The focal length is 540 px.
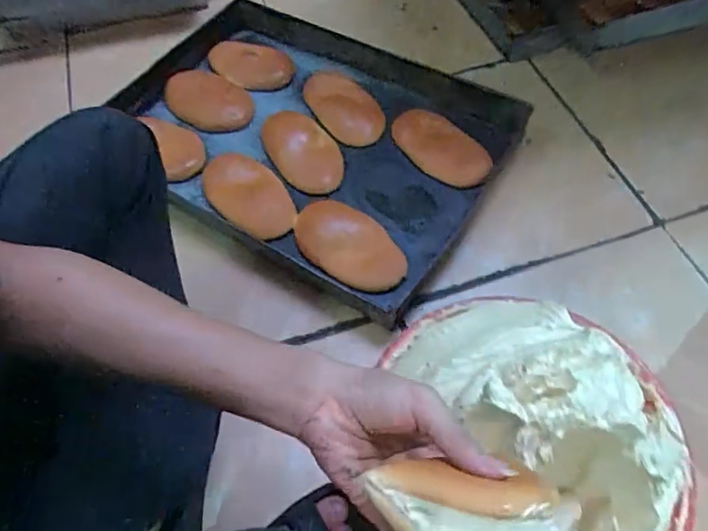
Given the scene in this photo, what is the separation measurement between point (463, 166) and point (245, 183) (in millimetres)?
340

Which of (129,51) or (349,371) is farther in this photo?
(129,51)

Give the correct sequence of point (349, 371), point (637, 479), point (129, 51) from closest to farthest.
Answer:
point (349, 371)
point (637, 479)
point (129, 51)

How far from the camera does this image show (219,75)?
979 millimetres

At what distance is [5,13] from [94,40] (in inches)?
6.05

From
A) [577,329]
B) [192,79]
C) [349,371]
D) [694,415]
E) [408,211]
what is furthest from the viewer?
[192,79]

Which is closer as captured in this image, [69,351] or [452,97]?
[69,351]

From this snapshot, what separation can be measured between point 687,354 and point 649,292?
88mm

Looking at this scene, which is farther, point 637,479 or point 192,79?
point 192,79

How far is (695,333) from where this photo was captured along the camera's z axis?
68.1 centimetres

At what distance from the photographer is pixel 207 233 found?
79.2cm

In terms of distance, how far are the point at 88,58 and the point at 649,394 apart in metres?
1.118

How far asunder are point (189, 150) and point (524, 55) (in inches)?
23.76

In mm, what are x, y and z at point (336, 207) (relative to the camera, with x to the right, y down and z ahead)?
(-27, -87, 801)

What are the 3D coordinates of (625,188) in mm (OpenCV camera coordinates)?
(403, -115, 810)

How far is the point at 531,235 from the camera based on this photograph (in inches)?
30.40

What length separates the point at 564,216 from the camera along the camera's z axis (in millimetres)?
788

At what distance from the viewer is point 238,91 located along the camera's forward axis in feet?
3.166

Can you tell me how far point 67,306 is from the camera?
1.159ft

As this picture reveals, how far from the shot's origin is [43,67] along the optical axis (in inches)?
41.79

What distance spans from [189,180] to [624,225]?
65.7 cm

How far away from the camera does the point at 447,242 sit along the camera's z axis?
77.2 centimetres

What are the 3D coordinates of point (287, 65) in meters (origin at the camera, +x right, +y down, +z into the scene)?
(-0.123, -0.370, 0.991)
